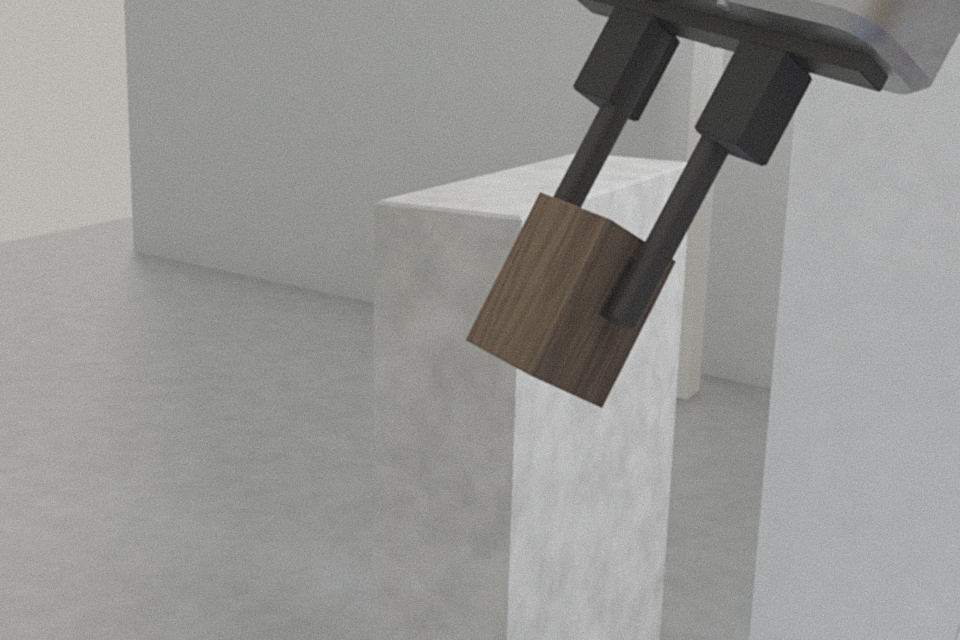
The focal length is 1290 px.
The depth of the block seen at (562, 300) is 0.42 metres.
Comparing the point at (519, 216) and the point at (737, 532), the smaller distance from the camera belongs to the point at (519, 216).
The z-distance from the camera to the point at (158, 96) is 5.24 metres.
The distance from the camera to the point at (487, 66) is 4.22 metres.
Of the point at (708, 126) and the point at (685, 138), the more distant from the viewpoint is the point at (685, 138).
The point at (466, 546) appears at a camera distance of 1.52 metres.
A string stretched from the point at (466, 546) to the block seen at (562, 300) would measure 1.13 metres.
The direct distance between the point at (708, 126) and the point at (737, 532) works out to 2.45 metres.
